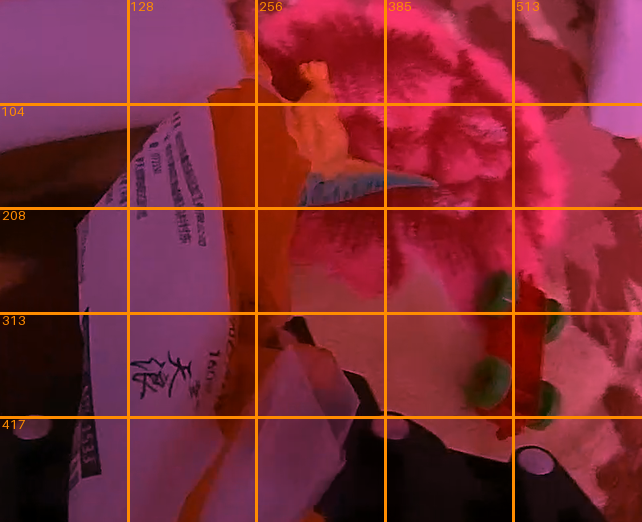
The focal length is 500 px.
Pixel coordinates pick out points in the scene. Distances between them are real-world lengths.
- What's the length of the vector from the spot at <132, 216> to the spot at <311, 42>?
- 15 centimetres.
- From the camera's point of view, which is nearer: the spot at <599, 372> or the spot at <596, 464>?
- The spot at <596, 464>.
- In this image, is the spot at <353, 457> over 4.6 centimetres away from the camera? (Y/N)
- Y.
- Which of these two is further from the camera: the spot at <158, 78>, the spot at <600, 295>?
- The spot at <600, 295>.
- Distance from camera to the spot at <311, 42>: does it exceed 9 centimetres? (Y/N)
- Y.
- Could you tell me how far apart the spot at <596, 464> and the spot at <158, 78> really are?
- 23 centimetres.
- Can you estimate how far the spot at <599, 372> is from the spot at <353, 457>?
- 19 centimetres.
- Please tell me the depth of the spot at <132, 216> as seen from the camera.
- 8 centimetres.
